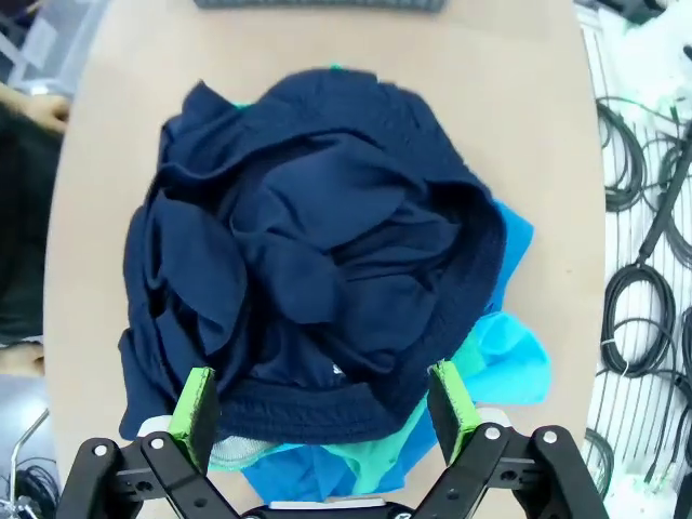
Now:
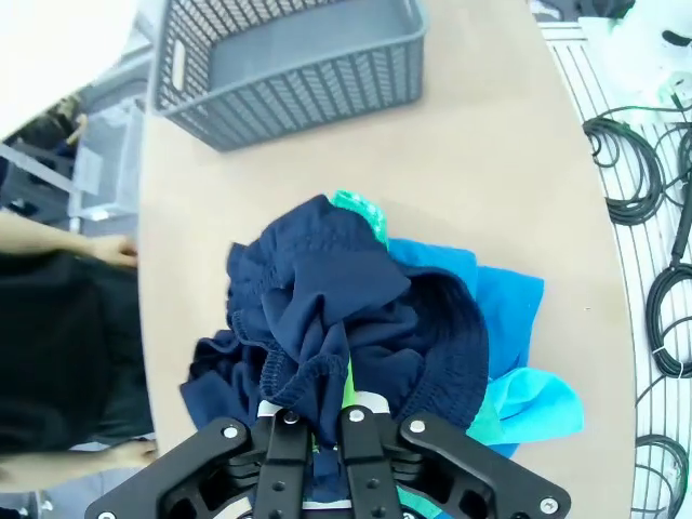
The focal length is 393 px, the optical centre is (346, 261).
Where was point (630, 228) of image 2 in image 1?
[605, 214]
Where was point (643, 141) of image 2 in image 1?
[633, 138]
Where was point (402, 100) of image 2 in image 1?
[421, 6]
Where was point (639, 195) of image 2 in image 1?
[618, 185]
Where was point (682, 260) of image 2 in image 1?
[647, 261]
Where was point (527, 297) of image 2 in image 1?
[514, 241]
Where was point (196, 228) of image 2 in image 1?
[148, 85]
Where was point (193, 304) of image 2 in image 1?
[122, 171]
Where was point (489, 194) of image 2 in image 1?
[491, 124]
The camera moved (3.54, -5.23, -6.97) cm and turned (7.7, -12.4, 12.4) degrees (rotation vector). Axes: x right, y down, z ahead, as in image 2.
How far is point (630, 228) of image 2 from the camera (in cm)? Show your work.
Same point in image 1: (605, 214)
Lens distortion: too large to triangulate
Depth by eye ≈ 49.3 cm
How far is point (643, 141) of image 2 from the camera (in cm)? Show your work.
Same point in image 1: (633, 138)
Lens distortion: too large to triangulate
Depth by eye ≈ 49.2 cm
